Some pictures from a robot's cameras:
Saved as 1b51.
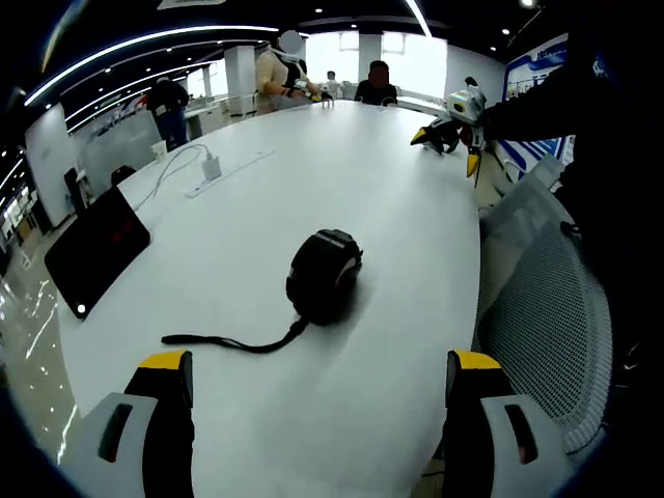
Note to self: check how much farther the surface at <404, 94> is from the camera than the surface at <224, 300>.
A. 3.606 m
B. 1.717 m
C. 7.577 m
A.
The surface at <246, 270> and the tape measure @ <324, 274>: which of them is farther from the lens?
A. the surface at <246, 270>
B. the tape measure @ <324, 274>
A.
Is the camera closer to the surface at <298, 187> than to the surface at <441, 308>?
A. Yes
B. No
B.
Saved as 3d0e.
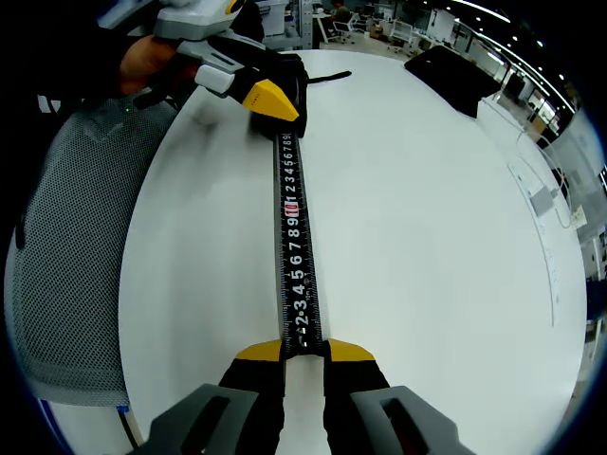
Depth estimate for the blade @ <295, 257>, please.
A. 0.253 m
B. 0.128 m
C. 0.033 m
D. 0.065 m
B.
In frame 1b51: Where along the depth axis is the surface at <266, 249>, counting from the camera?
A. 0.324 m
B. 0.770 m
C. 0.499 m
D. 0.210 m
A.
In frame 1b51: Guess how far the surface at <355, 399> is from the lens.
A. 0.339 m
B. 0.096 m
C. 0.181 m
C.
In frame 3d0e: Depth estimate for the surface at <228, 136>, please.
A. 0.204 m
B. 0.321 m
A.
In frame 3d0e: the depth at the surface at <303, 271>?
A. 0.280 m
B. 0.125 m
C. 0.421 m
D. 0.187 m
B.
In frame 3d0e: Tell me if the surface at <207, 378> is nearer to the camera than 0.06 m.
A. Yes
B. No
B.
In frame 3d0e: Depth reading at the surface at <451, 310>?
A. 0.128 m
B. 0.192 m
A.
